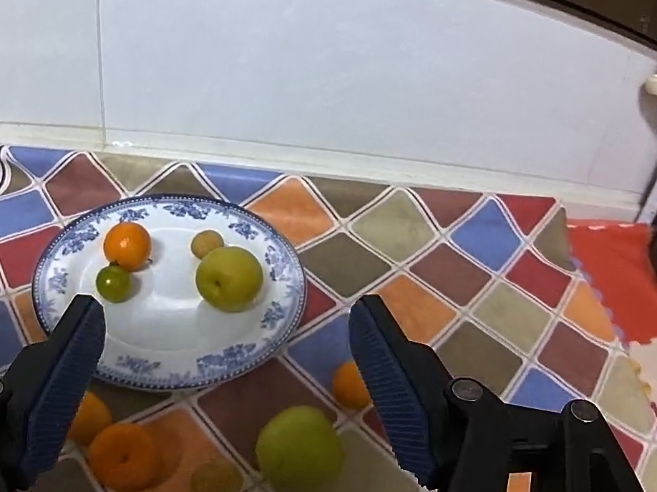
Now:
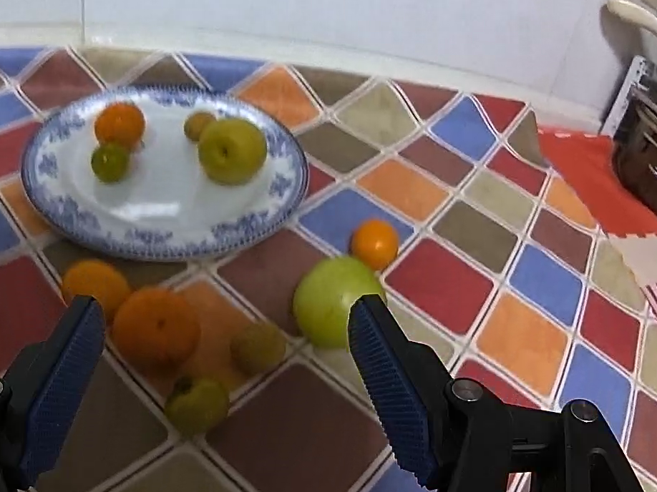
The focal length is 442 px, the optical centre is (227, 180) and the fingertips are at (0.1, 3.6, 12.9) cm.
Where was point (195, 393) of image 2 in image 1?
out of view
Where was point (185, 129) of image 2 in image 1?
[191, 248]
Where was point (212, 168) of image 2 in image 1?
[206, 296]
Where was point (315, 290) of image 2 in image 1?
[274, 438]
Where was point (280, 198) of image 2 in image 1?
[271, 329]
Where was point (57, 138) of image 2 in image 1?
[70, 250]
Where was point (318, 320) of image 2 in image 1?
[272, 465]
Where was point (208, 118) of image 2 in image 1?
[214, 238]
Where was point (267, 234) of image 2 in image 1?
[252, 366]
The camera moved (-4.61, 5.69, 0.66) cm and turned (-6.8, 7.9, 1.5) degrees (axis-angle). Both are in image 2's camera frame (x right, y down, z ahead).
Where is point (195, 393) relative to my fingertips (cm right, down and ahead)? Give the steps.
Same point in image 1: out of view, so can't triangulate
Depth by eye ~ 17.4 cm
Right of the camera ~ -1.4 cm
Down from the camera ~ 9.2 cm
Offset = (right, down, depth) - fingertips = (-1.4, 9.2, 17.4) - (0.1, 3.6, 12.9) = (-1.5, 5.6, 4.5) cm
Is that point where the fingertips would close? no
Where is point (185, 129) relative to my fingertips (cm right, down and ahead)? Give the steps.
Same point in image 1: (191, 248)
Lens distortion: small
Corrected for the turn = (191, 248) rotated by (6.8, -7.9, -1.5) degrees = (130, 198)
Parallax in y = 198 - 129 = 69 px
Pixels from centre = 198 - 180 = 18 px
Depth = (focal length * move down - pixels from centre * move ahead) / parallax = (442 * 5.69 - 18 * 0.66) / 69 = (2514.98 - 11.88) / 69 = 2503.1 / 69 = 36.3 cm
Right of the camera = (x - centre x) * depth / focal length = (185 - 227) * 36.3 / 442 = -3.4 cm
Down from the camera = (y - centre y) * depth / focal length = (129 - 180) * 36.3 / 442 = -4.2 cm
Offset = (right, down, depth) - fingertips = (-3.4, -4.2, 36.3) - (0.1, 3.6, 12.9) = (-3.5, -7.8, 23.4) cm
Is that point where the fingertips would close? no
